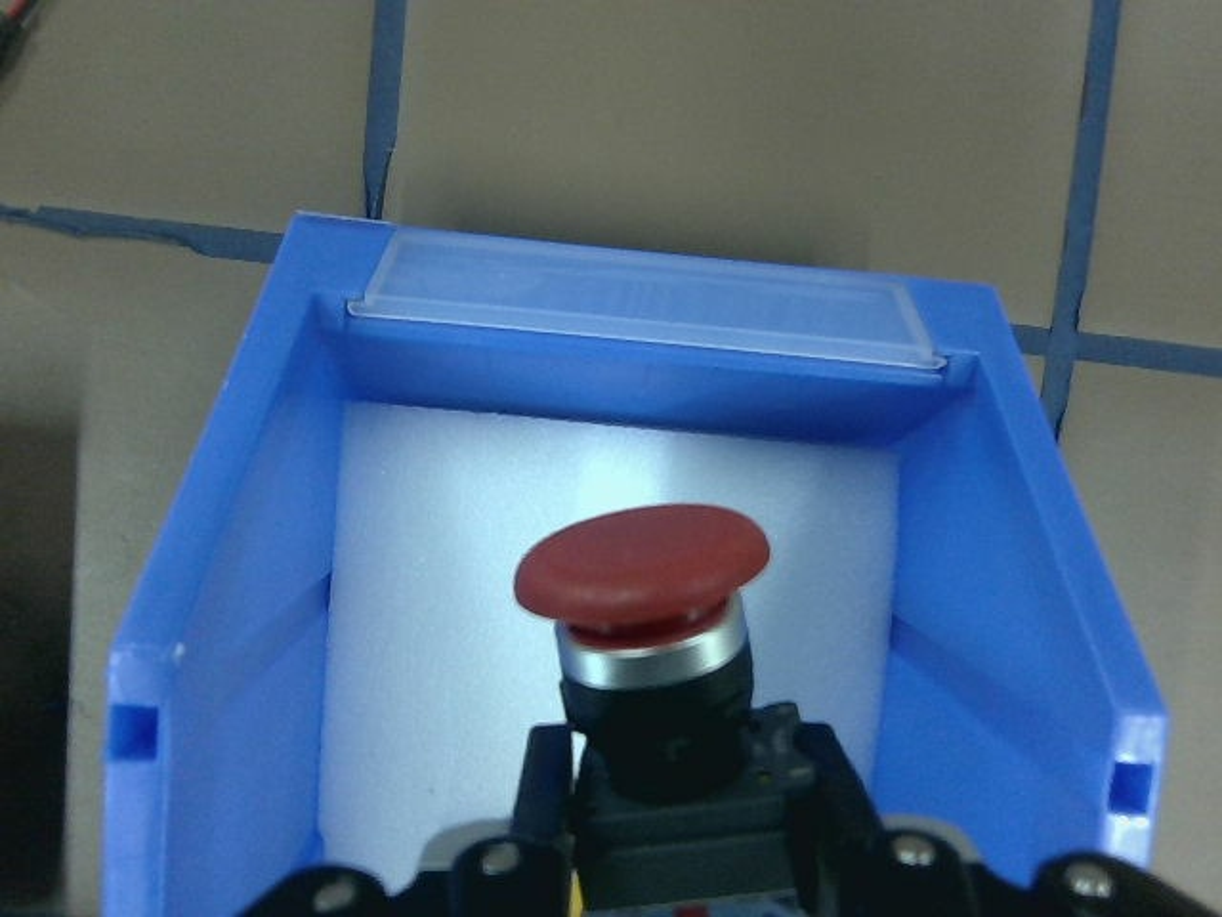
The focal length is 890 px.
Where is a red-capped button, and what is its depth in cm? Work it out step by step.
Location: (642, 572)
Edge pixels: (518, 575), (757, 575)
Size in pixels = 757 - 518 = 239 px
Physical size ≈ 3.9 cm
Distance from the camera = focal length × physical size / size in pixels = 890 × 3.9 / 239 = 14.5 cm
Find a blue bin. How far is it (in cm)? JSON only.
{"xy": [1020, 734], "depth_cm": 20.5}
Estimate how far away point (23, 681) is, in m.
0.297
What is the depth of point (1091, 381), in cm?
31.1
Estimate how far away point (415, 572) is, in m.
0.270
